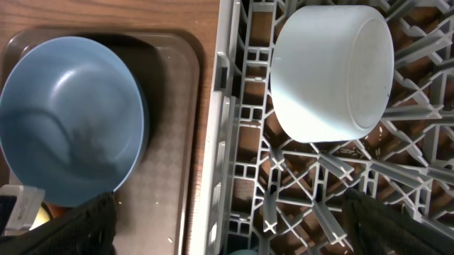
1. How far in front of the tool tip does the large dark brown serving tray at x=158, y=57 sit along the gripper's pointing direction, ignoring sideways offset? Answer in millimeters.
238mm from the fingertips.
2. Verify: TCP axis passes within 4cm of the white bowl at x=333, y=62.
Nope
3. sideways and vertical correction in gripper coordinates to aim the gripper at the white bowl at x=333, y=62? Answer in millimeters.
Move 72mm right and 46mm up.
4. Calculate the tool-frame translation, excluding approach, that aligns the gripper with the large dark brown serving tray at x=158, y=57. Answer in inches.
Move the gripper 3.5in left and 1.2in up.
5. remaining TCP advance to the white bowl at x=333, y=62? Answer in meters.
0.085m more.
